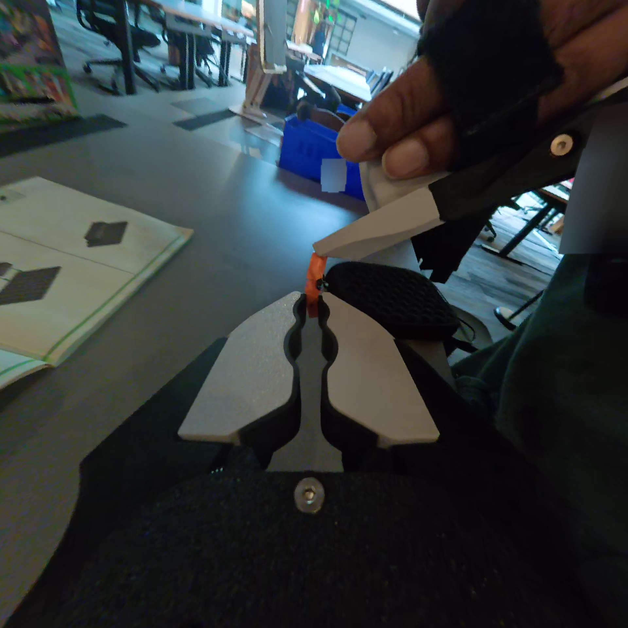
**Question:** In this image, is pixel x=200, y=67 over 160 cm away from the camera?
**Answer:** yes

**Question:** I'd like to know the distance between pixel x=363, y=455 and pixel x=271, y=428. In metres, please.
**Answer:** 0.025

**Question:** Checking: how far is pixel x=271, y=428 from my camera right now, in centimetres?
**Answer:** 6.8

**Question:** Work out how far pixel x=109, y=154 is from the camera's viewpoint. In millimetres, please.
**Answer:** 384

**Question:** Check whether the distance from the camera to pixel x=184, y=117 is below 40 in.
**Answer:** yes

